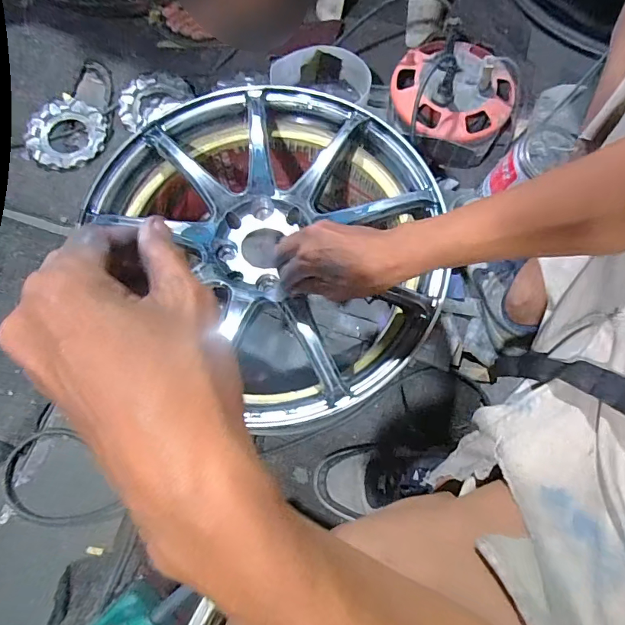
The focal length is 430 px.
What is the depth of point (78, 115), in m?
0.775
